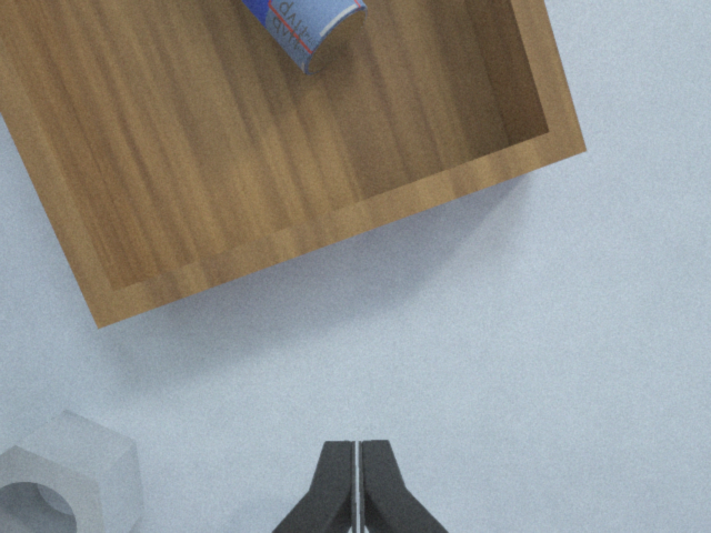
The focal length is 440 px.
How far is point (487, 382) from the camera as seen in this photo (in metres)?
0.13

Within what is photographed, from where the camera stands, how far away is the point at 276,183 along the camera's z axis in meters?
0.12

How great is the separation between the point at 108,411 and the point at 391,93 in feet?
0.40

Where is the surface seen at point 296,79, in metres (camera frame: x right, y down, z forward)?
(-0.016, -0.050, 0.117)

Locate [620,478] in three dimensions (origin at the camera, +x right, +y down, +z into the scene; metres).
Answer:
(0.083, 0.066, 0.136)

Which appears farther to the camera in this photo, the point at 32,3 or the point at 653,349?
the point at 653,349

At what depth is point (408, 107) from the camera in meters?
0.12

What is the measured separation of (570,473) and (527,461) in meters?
0.01

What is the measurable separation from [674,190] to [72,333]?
0.18 m

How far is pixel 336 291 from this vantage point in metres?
0.13

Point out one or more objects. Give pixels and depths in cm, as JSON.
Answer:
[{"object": "nut", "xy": [74, 472], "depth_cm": 11.1}]

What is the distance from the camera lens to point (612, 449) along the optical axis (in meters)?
0.14

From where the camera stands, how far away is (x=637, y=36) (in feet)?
0.40

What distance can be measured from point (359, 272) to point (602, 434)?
0.09 m

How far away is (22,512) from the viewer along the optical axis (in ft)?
0.41

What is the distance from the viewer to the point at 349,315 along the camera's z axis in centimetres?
12.8
